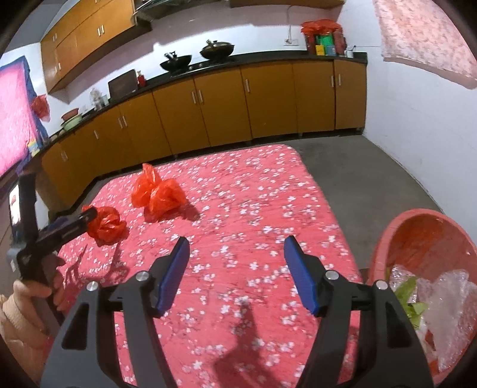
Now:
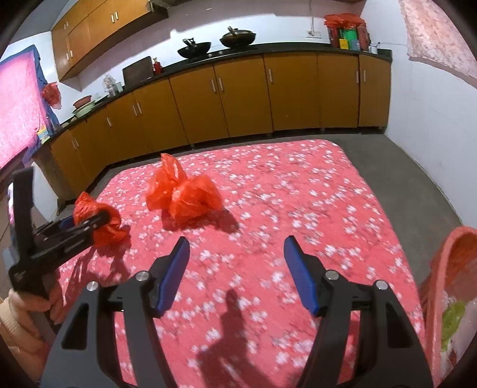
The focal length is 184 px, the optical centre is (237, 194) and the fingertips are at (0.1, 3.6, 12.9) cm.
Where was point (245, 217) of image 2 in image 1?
[205, 209]
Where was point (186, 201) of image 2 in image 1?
[160, 198]
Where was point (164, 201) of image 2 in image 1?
[145, 200]
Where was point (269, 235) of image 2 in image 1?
[221, 221]
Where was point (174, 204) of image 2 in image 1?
[152, 201]
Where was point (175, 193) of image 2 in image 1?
[152, 193]
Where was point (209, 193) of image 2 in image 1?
[174, 190]
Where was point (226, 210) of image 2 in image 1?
[192, 205]
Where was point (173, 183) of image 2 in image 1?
[151, 186]
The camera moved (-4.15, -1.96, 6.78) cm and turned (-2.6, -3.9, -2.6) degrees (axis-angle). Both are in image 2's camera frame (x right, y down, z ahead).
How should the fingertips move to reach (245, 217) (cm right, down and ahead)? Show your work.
Match in image 1: (205, 209)
Lens distortion: small
Without the rotation = (205, 209) rotated by (2.6, 3.9, 2.6) degrees = (217, 199)
Shift in x = 217 - 245 = -28 px
Pixels from centre = 217 - 237 = -20 px
Depth = (focal length · move right - pixels from centre · move ahead) / shift = (184 · (-4.15) - (-20) · 6.78) / (-28) = (-763.6 - (-135.6)) / (-28) = -628 / (-28) = 22.4 cm
Right of the camera = (x - centre x) · depth / focal length = (245 - 237) · 22.4 / 184 = 1.0 cm
Down from the camera = (y - centre y) · depth / focal length = (217 - 194) · 22.4 / 184 = 2.8 cm
Offset = (right, down, depth) - fingertips = (1.0, 2.8, 22.4) - (0.1, 3.6, 12.9) = (0.9, -0.8, 9.5) cm
Between the fingers? no
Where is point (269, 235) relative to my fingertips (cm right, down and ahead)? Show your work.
Match in image 1: (221, 221)
Lens distortion: small
Without the rotation = (221, 221) rotated by (2.6, 3.9, 2.6) degrees = (233, 212)
Shift in x = 233 - 269 = -36 px
Pixels from centre = 233 - 237 = -4 px
Depth = (focal length · move right - pixels from centre · move ahead) / shift = (184 · (-4.15) - (-4) · 6.78) / (-36) = (-763.6 - (-27.12)) / (-36) = -736.48 / (-36) = 20.5 cm
Right of the camera ≈ 3.7 cm
Down from the camera ≈ 4.7 cm
Offset = (right, down, depth) - fingertips = (3.7, 4.7, 20.5) - (0.1, 3.6, 12.9) = (3.6, 1.1, 7.6) cm
Between the fingers? no
